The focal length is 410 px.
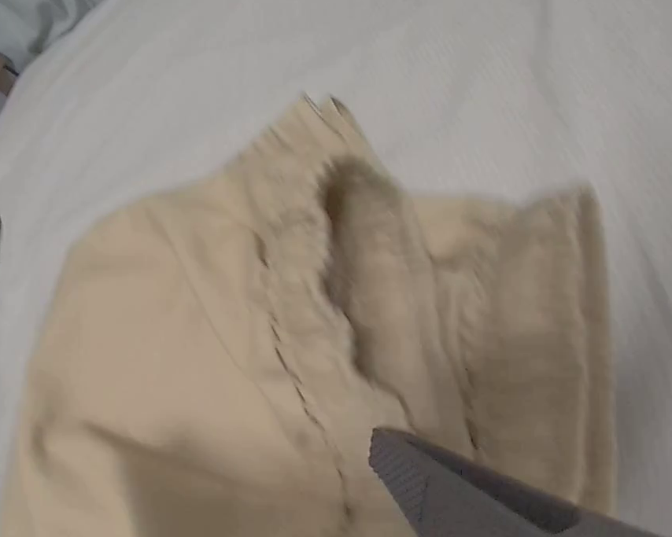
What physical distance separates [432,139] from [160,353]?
0.146 meters

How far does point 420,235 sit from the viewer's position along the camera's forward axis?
6.23 inches

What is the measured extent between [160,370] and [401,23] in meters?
0.223

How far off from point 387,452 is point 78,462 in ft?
0.388

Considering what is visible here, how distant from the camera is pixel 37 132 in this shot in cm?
51.7

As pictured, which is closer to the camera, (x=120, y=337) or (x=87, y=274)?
(x=120, y=337)

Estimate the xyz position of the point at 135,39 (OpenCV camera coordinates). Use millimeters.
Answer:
(-262, -328, 475)

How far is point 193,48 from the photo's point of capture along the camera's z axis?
0.353 m

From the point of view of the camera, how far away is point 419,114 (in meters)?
0.185

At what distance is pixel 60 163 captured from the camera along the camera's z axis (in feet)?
1.270

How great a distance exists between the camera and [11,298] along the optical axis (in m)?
0.307

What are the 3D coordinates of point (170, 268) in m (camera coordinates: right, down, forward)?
(-0.074, 0.001, 0.175)

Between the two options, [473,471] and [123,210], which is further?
[123,210]

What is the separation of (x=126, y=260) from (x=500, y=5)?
0.759 feet

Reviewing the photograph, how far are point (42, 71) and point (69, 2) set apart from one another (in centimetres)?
30.8

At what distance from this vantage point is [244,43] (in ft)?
0.994

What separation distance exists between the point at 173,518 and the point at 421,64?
0.724ft

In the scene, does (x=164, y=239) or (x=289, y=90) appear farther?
(x=289, y=90)

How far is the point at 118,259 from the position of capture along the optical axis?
18.8cm

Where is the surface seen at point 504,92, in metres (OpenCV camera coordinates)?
(0.075, -0.071, 0.169)

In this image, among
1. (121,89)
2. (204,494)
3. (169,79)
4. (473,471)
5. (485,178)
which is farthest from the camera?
(121,89)

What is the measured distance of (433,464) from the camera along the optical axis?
3.19 inches

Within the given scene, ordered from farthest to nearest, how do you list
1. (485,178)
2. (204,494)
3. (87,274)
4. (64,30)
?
(64,30) → (87,274) → (485,178) → (204,494)
